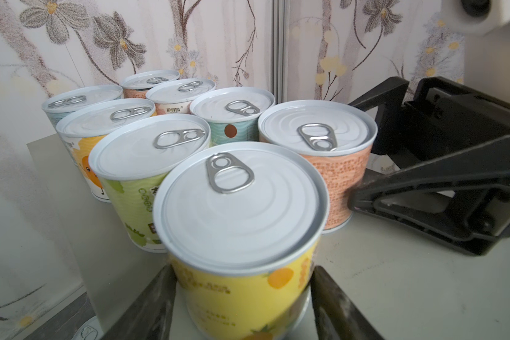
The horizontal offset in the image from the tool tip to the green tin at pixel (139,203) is 2.2 in to the left.
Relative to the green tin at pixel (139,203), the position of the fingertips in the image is lower.
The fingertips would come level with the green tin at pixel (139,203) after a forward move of 1.2 in.
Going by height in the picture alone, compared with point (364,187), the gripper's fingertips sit lower.
